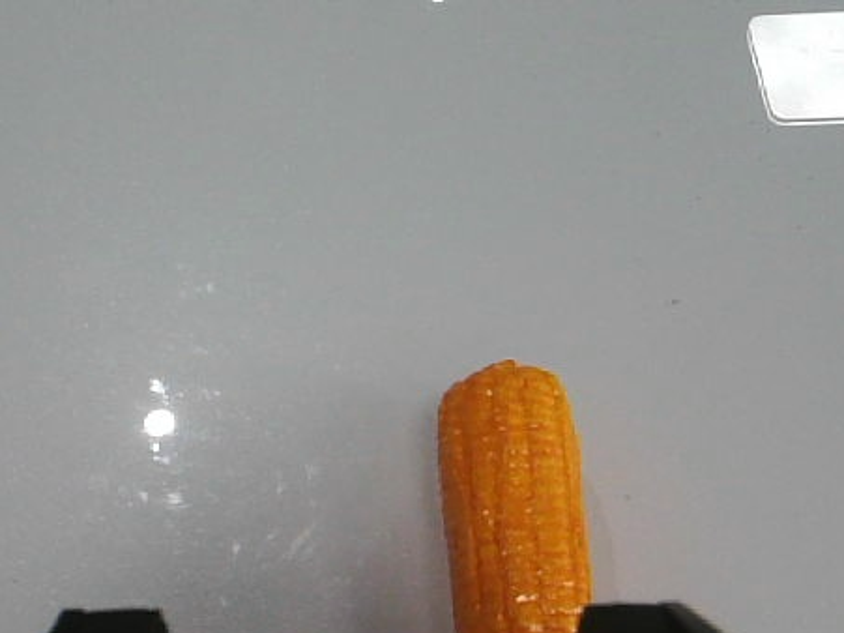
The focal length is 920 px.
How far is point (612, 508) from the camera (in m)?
0.31
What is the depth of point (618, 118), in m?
0.40
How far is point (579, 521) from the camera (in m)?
0.27
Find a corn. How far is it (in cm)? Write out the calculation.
Position in the image: (509, 441)
Endpoints: (454, 601), (590, 588)
Size in the image = sqrt((590 - 454)^2 + (601 - 588)^2) = 137 px
Physical size: about 3.9 cm
Depth = focal length * physical size / size in the image = 920 * 3.9 / 137 = 26.2 cm
